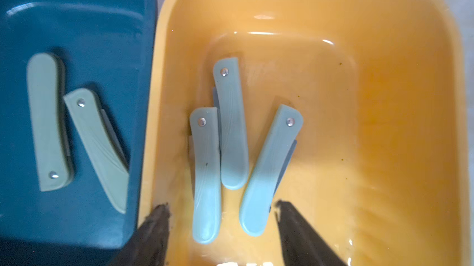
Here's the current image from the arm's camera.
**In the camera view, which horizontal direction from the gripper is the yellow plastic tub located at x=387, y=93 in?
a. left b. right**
b

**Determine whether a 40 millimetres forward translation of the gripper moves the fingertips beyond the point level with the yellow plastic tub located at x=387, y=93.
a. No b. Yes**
a

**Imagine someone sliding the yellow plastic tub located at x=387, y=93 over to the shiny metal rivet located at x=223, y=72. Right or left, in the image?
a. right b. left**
b

